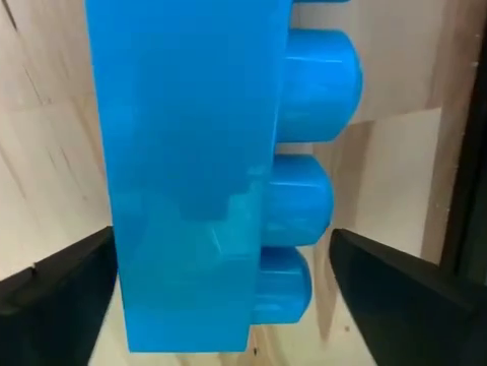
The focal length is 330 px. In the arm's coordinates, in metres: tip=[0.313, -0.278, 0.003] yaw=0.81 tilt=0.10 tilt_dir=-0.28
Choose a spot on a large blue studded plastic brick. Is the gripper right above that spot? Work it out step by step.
Large blue studded plastic brick: pixel (196, 173)
Going straight down, the gripper lands at: (228, 240)
Offset right in the image ≈ -0.011 m
Offset up in the image ≈ 0.034 m
Image right, in the arm's axes = (cos(yaw), sin(yaw)) = (cos(0.81), sin(0.81)) = (0.689, 0.724)
Image up, in the arm's axes = (-sin(yaw), cos(yaw)) = (-0.724, 0.689)
Move = offset right · image right + offset up · image up = -0.011 · (0.689, 0.724) + 0.034 · (-0.724, 0.689) = (-0.032, 0.015) m
New position = tip + move = (0.313, -0.278) + (-0.032, 0.015) = (0.281, -0.263) m
Distance to move = √((-0.032)² + 0.015²) = 0.035 m
Lined up (within 0.02 m)? 0.035 ≥ 0.02, so no
